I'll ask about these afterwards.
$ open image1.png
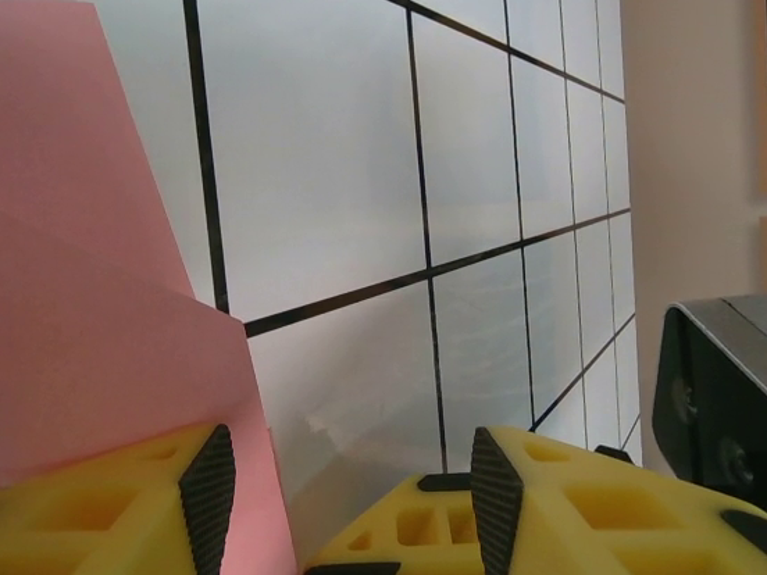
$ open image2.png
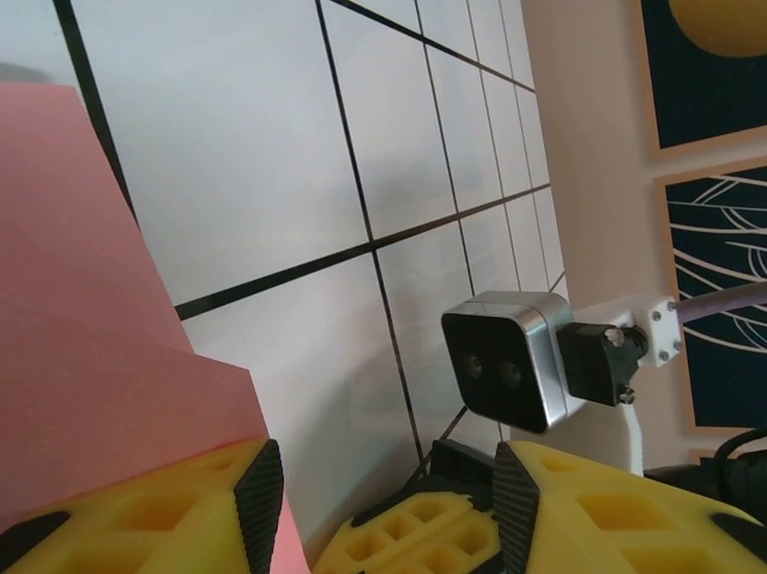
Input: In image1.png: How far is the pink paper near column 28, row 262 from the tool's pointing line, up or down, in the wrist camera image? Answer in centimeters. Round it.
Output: 3 up
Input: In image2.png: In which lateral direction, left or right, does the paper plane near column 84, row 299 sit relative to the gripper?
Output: left
